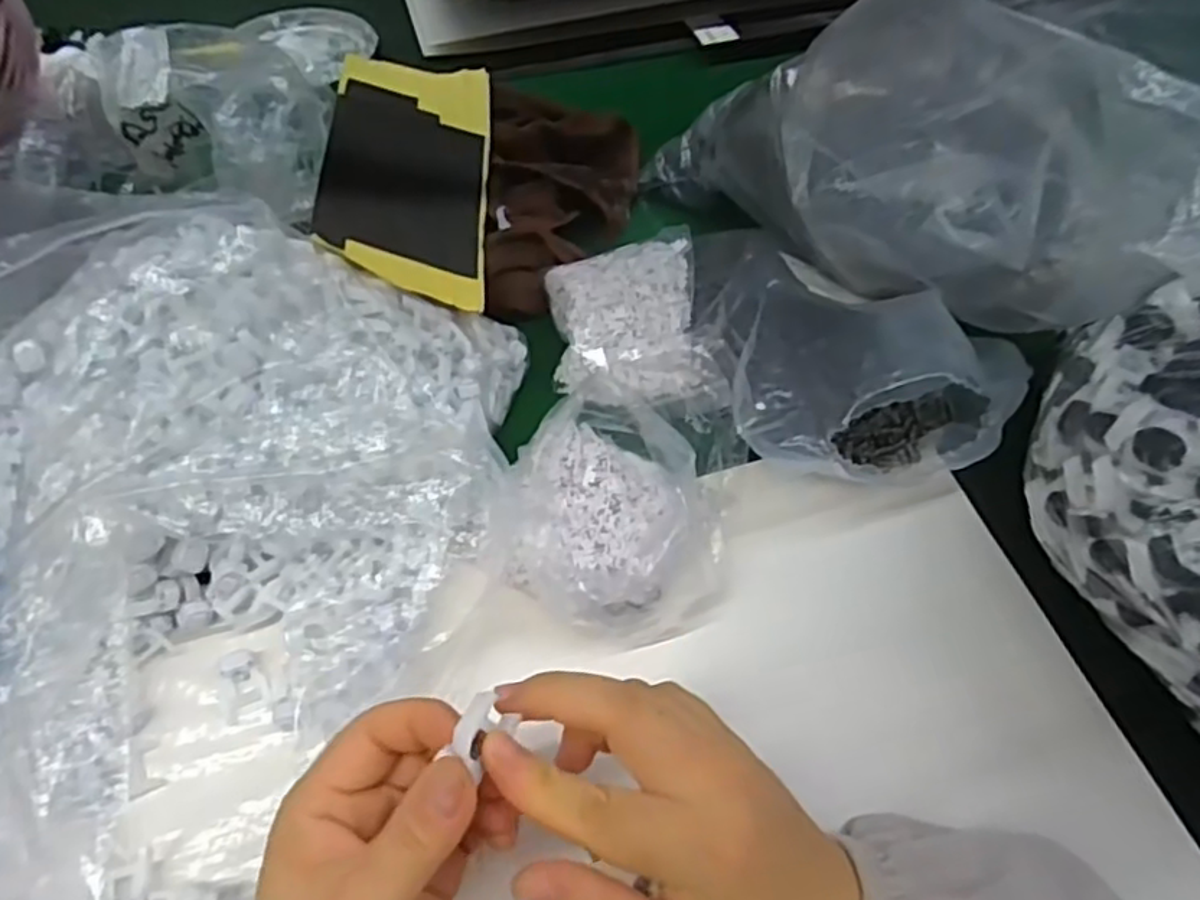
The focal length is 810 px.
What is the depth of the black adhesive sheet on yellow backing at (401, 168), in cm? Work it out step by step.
Edges: (401, 64), (401, 288)
Physical size ≈ 13.7 cm
Size in the image = 288 − 64 = 224 px
Depth = focal length × physical size ÷ size in the image = 810 × 13.7 ÷ 224 = 49.5 cm
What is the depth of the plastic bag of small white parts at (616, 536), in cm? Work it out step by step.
Edges: (616, 404), (616, 643)
Physical size ≈ 11.9 cm
Size in the image = 643 − 404 = 239 px
Depth = focal length × physical size ÷ size in the image = 810 × 11.9 ÷ 239 = 40.3 cm
